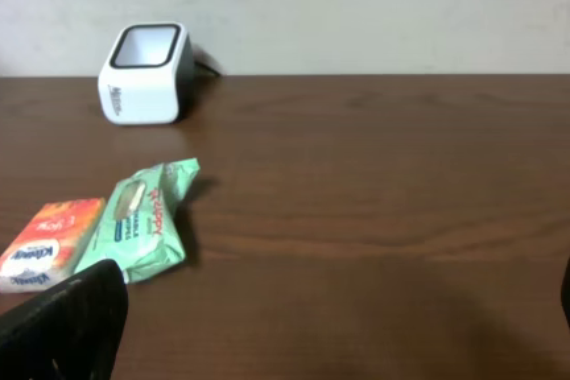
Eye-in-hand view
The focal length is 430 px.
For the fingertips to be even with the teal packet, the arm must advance 165 millimetres.
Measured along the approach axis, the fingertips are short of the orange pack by 149 millimetres.
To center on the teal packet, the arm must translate left.
